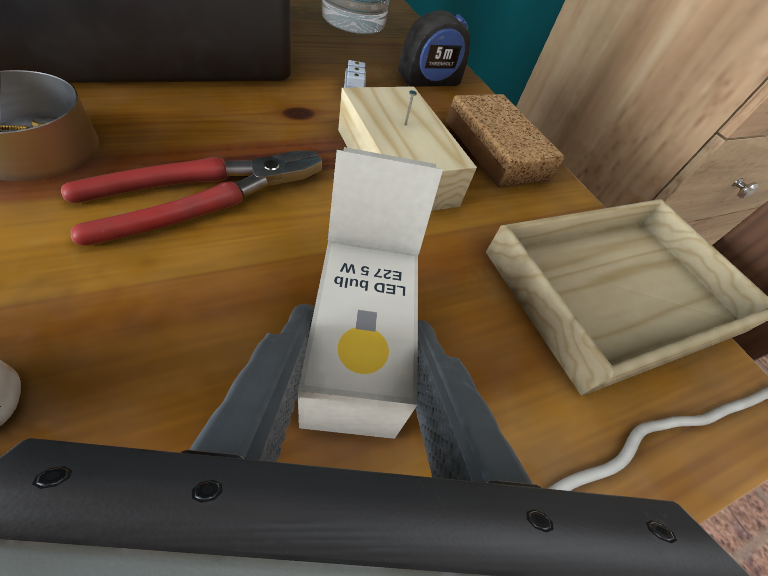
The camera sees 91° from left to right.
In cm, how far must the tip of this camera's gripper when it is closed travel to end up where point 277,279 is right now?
7.5

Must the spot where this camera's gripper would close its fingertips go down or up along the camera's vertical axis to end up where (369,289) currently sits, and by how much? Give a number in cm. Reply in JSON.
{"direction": "up", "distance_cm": 2.4}

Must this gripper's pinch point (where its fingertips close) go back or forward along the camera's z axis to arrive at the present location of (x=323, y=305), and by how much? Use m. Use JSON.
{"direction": "back", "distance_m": 0.027}

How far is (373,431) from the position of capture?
0.19m

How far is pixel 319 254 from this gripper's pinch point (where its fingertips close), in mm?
81

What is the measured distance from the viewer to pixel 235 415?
3.96 inches

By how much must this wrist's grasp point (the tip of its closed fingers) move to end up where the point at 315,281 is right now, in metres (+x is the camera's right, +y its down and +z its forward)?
(-0.033, -0.029, 0.043)

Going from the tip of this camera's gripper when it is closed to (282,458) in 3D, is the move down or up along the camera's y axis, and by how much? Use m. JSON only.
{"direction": "down", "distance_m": 0.058}

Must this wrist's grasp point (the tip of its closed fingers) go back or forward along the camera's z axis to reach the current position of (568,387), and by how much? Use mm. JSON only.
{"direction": "forward", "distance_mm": 28}

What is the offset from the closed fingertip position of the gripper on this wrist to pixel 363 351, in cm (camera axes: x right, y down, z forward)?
(0.3, 0.4, -3.8)

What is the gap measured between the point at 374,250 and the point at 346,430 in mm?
94

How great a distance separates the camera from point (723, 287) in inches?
11.58

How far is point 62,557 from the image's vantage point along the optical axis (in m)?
0.05

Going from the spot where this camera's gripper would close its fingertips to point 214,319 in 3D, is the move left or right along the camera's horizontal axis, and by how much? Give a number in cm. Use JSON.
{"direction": "left", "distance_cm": 8.6}

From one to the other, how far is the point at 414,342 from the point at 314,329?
4.6cm

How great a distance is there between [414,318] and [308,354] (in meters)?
0.05

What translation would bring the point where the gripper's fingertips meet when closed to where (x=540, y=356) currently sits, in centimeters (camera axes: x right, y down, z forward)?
(11.3, 2.0, 3.9)

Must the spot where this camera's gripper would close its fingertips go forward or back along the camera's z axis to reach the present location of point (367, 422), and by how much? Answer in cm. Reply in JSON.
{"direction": "back", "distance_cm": 2.7}

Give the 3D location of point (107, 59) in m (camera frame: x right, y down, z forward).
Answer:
(-0.234, -0.193, 0.323)

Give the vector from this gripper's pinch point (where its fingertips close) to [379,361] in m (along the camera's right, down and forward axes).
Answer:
(0.010, 0.008, -0.040)
